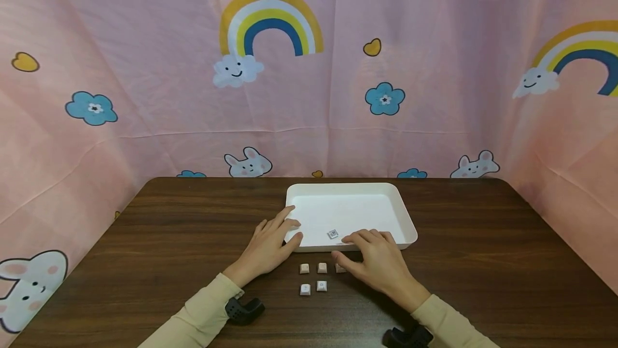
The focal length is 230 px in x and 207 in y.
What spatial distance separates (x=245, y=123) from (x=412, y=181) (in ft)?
1.565

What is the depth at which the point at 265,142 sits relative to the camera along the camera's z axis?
1.866 feet

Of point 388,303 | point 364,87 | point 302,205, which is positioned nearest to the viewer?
point 388,303

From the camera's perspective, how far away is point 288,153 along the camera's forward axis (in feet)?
1.956

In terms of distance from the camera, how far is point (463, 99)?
1.652 feet

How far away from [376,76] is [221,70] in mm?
307

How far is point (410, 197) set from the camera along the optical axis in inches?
23.65

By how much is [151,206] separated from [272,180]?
0.977ft

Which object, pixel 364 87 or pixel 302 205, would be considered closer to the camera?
pixel 364 87

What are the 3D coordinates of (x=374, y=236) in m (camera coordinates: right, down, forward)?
(0.103, 0.127, 0.423)

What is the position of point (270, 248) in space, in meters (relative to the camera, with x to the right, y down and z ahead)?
(-0.085, 0.150, 0.417)

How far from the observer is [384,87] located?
49.1 cm

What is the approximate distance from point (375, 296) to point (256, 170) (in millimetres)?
434

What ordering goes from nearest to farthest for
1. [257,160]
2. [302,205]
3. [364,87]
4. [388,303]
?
[388,303], [364,87], [302,205], [257,160]

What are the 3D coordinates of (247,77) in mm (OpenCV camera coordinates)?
(-141, -213, 463)

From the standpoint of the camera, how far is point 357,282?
0.429 metres

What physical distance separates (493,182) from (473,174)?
0.059 metres

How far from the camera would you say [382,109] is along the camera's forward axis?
0.524 metres

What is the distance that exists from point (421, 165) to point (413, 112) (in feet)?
0.604

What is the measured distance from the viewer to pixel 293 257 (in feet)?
1.480

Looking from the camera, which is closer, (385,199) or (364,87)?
(364,87)

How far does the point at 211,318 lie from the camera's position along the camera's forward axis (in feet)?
1.085

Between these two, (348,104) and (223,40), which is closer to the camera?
(223,40)
